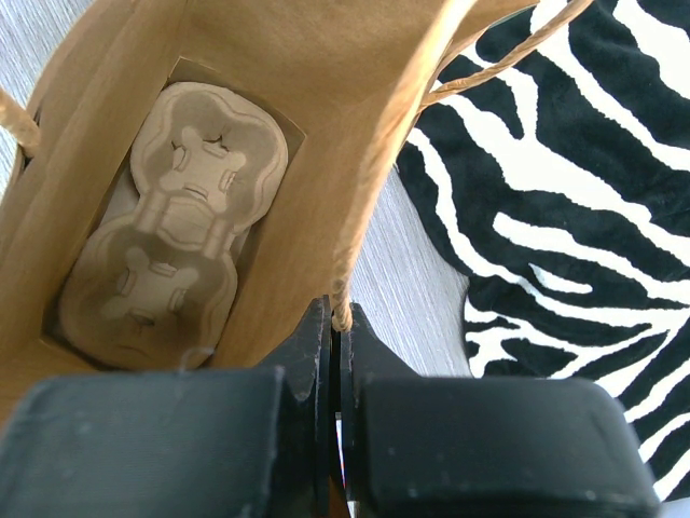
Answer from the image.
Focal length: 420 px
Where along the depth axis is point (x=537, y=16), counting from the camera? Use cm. Looks like 39.5 cm.
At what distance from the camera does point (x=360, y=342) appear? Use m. 0.100 m, roughly.
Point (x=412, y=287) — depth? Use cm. 46.9 cm.
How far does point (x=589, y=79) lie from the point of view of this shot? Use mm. I'd estimate 375 mm.
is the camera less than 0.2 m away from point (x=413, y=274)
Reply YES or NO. NO
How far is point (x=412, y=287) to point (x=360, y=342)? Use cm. That's roughly 37.5 cm.
